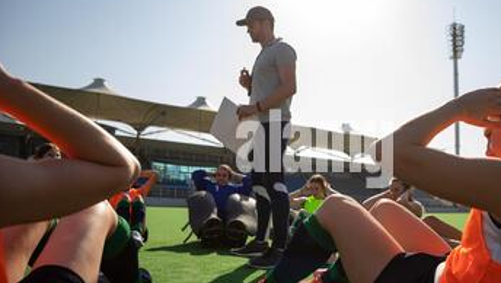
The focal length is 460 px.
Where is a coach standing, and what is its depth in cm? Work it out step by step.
Pixel: (264, 99)
Edges: (267, 9), (270, 266)
Apparent size = √((270 - 267)² + (266 - 9)²) = 257 px
Physical size ≈ 165.0 cm
Depth = focal length · physical size / apparent size = 460 · 165.0 / 257 = 295.3 cm
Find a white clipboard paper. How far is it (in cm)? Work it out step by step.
Pixel: (229, 126)
Edges: (223, 99), (235, 152)
Apparent size = √((235 - 223)² + (152 - 99)²) = 54 px
Physical size ≈ 37.1 cm
Depth = focal length · physical size / apparent size = 460 · 37.1 / 54 = 316.0 cm
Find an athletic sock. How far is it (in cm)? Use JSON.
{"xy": [297, 258], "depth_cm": 159.4}
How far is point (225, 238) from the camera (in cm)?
401.1
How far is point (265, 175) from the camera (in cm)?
289.2
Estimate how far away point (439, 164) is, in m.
1.127
